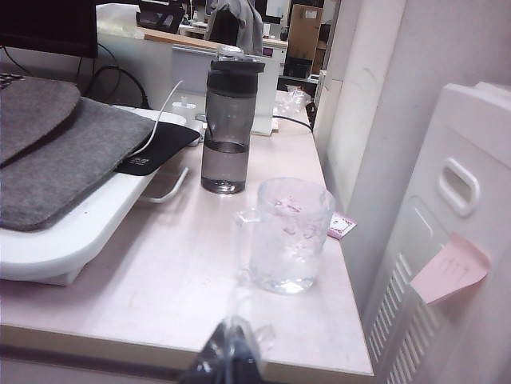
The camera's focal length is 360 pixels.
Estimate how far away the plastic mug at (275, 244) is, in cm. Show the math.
Actual size ≈ 11.9 cm
Edge pixels: (264, 289), (293, 178)
Apparent size = √((293 − 264)² + (289 − 178)²) = 115 px
Depth = focal length × actual size / apparent size = 360 × 11.9 / 115 = 37.3 cm
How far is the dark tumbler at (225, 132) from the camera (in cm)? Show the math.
Actual size ≈ 19.1 cm
Edge pixels: (216, 192), (237, 61)
Apparent size = √((237 − 216)² + (192 − 61)²) = 133 px
Depth = focal length × actual size / apparent size = 360 × 19.1 / 133 = 51.7 cm
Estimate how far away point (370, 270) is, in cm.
60.5
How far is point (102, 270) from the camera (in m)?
0.37
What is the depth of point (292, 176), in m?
0.65
